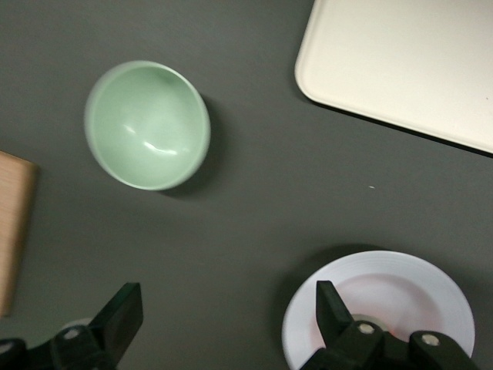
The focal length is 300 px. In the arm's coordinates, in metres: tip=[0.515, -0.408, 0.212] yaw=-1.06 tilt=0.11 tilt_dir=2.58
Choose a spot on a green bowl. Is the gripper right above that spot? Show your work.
Green bowl: pixel (148, 126)
Where the gripper would land: (257, 213)
Offset right in the image ≈ -0.134 m
Offset up in the image ≈ 0.112 m
Image right, in the arm's axes = (cos(yaw), sin(yaw)) = (cos(-1.06), sin(-1.06)) = (0.489, -0.872)
Image up, in the arm's axes = (-sin(yaw), cos(yaw)) = (0.872, 0.489)
Move = offset right × image right + offset up × image up = -0.134 × (0.489, -0.872) + 0.112 × (0.872, 0.489) = (0.032, 0.172) m
New position = tip + move = (0.515, -0.408) + (0.032, 0.172) = (0.547, -0.236) m
Distance to move = √(0.032² + 0.172²) = 0.175 m
Lined up (within 0.02 m)? 0.175 ≥ 0.02, so no
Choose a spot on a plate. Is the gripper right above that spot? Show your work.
Plate: pixel (396, 288)
Where the gripper would land: (257, 213)
Offset right in the image ≈ 0.171 m
Offset up in the image ≈ -0.092 m
Image right, in the arm's axes = (cos(yaw), sin(yaw)) = (cos(-1.06), sin(-1.06)) = (0.489, -0.872)
Image up, in the arm's axes = (-sin(yaw), cos(yaw)) = (0.872, 0.489)
Move = offset right × image right + offset up × image up = 0.171 × (0.489, -0.872) + (-0.092) × (0.872, 0.489) = (0.003, -0.194) m
New position = tip + move = (0.515, -0.408) + (0.003, -0.194) = (0.518, -0.602) m
Distance to move = √(0.003² + (-0.194)²) = 0.194 m
Lined up (within 0.02 m)? 0.194 ≥ 0.02, so no
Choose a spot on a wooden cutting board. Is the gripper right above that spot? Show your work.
Wooden cutting board: pixel (18, 173)
Where the gripper would land: (257, 213)
Offset right in the image ≈ -0.312 m
Offset up in the image ≈ 0.057 m
Image right, in the arm's axes = (cos(yaw), sin(yaw)) = (cos(-1.06), sin(-1.06)) = (0.489, -0.872)
Image up, in the arm's axes = (-sin(yaw), cos(yaw)) = (0.872, 0.489)
Move = offset right × image right + offset up × image up = -0.312 × (0.489, -0.872) + 0.057 × (0.872, 0.489) = (-0.103, 0.300) m
New position = tip + move = (0.515, -0.408) + (-0.103, 0.300) = (0.412, -0.108) m
Distance to move = √((-0.103)² + 0.300²) = 0.317 m
Lined up (within 0.02 m)? 0.317 ≥ 0.02, so no
